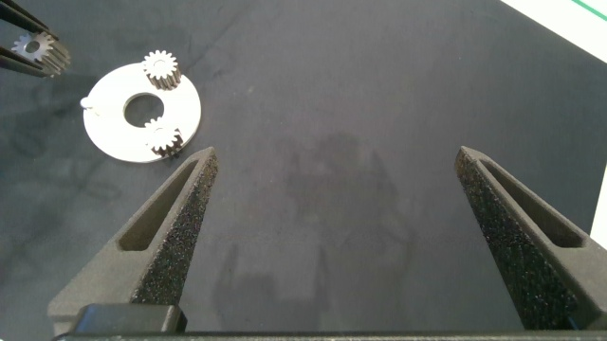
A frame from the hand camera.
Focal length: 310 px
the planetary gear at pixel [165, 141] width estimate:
3.6 centimeters.
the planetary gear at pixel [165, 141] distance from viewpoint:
35.5 centimeters.
